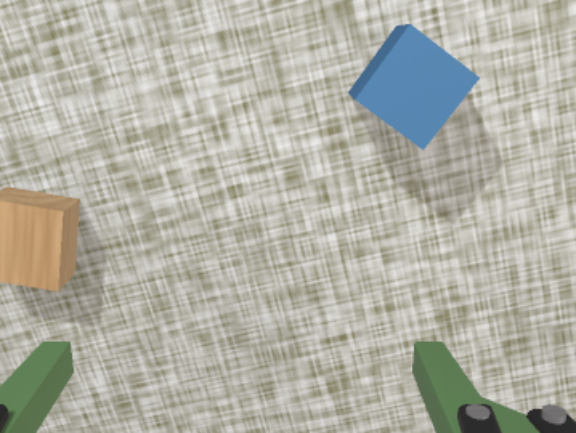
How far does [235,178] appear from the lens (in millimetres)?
204

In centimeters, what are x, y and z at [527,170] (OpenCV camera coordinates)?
(7.6, -1.4, 20.3)

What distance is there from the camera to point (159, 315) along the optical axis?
0.715ft

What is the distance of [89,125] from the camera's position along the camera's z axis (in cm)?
20.0

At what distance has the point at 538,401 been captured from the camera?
0.226 meters

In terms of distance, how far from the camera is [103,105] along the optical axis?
19.8 cm

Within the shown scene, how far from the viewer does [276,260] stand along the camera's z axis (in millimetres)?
212

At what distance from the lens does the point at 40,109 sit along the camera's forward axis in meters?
0.199

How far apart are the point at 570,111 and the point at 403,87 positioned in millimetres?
62

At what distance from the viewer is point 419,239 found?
209 mm

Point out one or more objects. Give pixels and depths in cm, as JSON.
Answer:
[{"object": "cube", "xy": [413, 84], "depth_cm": 17.2}, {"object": "block", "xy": [29, 238], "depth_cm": 19.4}]

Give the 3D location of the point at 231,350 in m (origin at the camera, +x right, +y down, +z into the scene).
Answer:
(-0.020, 0.048, 0.221)
